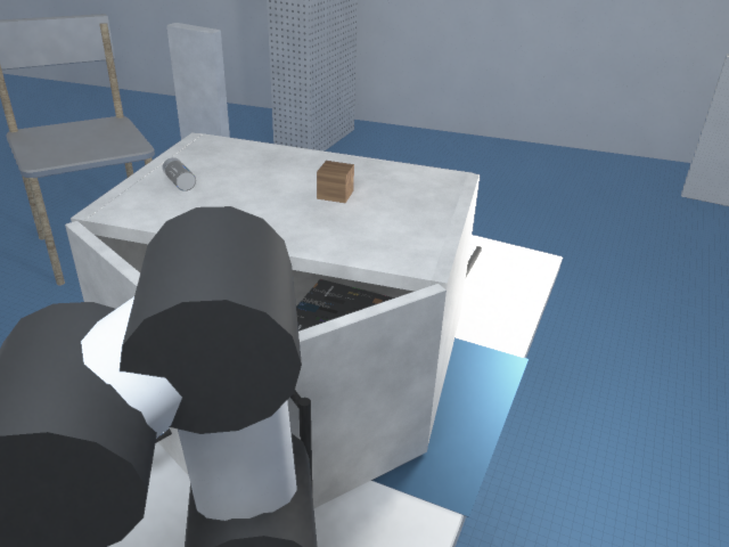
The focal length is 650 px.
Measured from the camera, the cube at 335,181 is 807 mm away.
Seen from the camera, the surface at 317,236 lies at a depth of 747 mm.
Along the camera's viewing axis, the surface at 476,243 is 1237 mm out.
